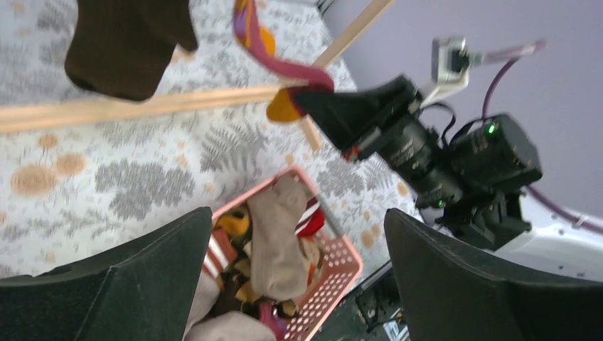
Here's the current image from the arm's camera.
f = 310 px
Input: Is the distance from the camera to the brown sock located at [129, 42] greater than the distance to the surface at [225, 160]? (Y/N)
Output: N
Input: In the actual world, the basket located at [342, 273] is how far from the brown sock located at [129, 42]?
Output: It's about 43.6 centimeters.
Input: Not the pixel distance, the real one: how far is the surface at [254, 322] from the surface at [336, 20]?
Output: It comes to 87.3 centimeters.
